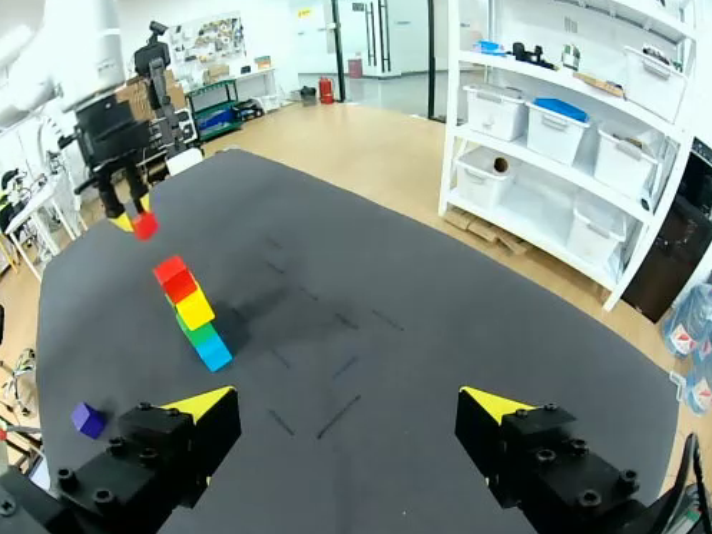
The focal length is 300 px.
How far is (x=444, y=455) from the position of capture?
8.78 inches

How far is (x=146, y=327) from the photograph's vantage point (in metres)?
0.351

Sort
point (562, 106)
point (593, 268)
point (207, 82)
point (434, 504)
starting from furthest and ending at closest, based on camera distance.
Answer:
point (207, 82) → point (593, 268) → point (562, 106) → point (434, 504)

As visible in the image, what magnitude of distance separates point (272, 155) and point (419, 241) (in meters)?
2.510

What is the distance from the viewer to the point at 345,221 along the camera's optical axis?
0.491 meters

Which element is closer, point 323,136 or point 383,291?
point 383,291

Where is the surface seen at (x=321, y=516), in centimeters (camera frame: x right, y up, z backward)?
(-3.0, -20.7, -18.9)

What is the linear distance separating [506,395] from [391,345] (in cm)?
13.4

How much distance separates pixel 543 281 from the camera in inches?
50.83

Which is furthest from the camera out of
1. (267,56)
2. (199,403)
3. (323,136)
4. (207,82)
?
(267,56)

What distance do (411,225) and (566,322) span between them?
274 mm

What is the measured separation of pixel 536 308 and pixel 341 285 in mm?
254

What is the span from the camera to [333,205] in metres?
0.530

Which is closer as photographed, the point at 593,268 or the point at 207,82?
the point at 593,268

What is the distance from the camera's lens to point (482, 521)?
0.170m

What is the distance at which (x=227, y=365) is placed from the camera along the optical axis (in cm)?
30.6

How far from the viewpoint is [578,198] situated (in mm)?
1213

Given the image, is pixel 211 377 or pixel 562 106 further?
pixel 562 106

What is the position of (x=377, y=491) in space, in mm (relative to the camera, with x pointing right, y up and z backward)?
(18, -189, -204)

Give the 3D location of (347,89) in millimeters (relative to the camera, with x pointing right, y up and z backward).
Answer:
(-127, 2525, -3770)

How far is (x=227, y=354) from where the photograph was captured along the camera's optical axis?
302 millimetres

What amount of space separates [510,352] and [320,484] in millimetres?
238

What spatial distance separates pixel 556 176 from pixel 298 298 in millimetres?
1714
